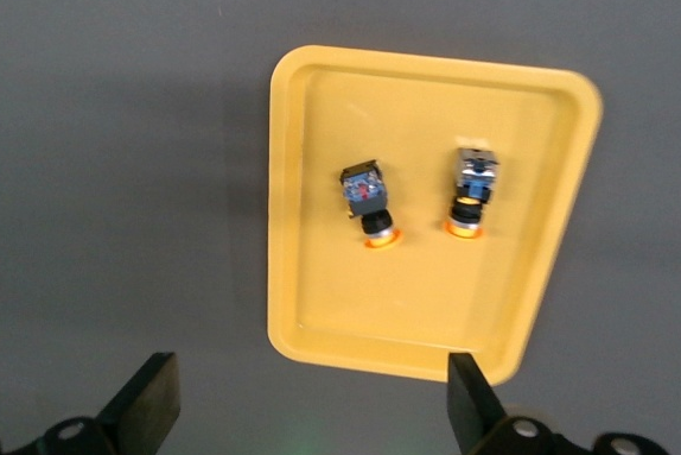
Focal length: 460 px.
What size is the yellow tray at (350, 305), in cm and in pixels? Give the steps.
Actual size ≈ 26.8 cm
Edges: (269, 202), (562, 231)
Size in the image = √((562 − 269)² + (231 − 202)²) = 294 px
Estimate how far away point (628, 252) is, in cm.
43.9
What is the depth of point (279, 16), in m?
0.385
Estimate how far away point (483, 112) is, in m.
0.397
